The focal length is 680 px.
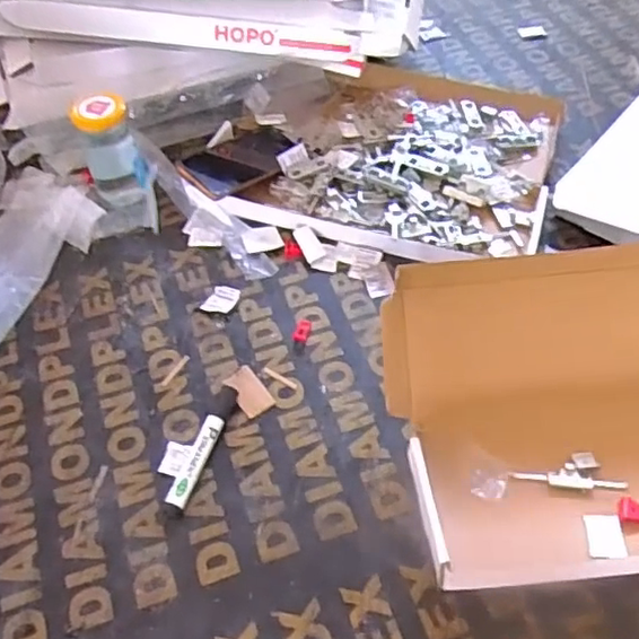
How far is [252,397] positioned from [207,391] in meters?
0.047

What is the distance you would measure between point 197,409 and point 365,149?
0.406 m

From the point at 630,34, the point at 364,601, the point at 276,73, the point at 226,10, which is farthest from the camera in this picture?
the point at 630,34

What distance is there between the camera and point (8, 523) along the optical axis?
597 millimetres

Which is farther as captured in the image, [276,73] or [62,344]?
[276,73]

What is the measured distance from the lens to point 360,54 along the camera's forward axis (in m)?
0.873

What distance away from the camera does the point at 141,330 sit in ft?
2.360

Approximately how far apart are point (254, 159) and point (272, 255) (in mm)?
196

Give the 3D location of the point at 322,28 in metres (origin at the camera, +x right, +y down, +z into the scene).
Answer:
(0.004, -0.366, 0.852)

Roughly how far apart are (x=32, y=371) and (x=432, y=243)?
1.480ft

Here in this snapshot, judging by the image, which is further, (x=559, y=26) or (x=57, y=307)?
(x=559, y=26)

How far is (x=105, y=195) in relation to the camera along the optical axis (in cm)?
83.4

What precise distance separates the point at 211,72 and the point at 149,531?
578 mm

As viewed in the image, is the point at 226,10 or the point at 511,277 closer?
the point at 511,277

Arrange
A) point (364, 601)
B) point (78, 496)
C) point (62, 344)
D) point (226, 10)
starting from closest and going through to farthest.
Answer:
1. point (364, 601)
2. point (78, 496)
3. point (62, 344)
4. point (226, 10)

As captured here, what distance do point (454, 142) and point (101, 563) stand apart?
64.0cm

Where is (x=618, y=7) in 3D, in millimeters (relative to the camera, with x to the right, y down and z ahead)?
(489, -511, 1110)

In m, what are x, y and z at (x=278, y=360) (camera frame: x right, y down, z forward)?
(-0.042, 0.042, 0.692)

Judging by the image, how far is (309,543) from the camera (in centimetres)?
58.0

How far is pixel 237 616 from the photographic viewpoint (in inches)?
21.52

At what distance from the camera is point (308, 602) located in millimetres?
551

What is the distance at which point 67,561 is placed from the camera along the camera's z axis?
1.881ft

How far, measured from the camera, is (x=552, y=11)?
1101 millimetres
